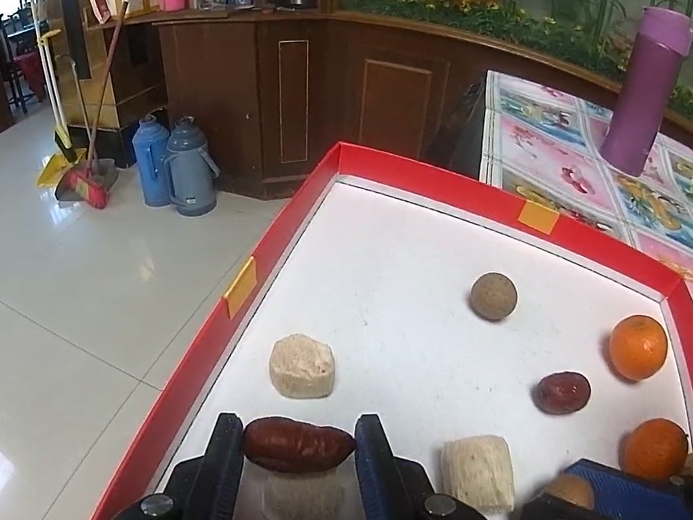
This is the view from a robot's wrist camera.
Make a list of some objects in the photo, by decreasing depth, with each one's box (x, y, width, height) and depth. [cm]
red broom: [63, 1, 64, 208], 161.6 cm
blue thermos flask: [166, 117, 53, 99], 142.4 cm
blue thermos flask: [132, 114, 38, 93], 138.8 cm
beige yam chunk: [269, 334, 66, 65], 15.2 cm
beige yam chunk: [441, 435, 73, 80], 12.1 cm

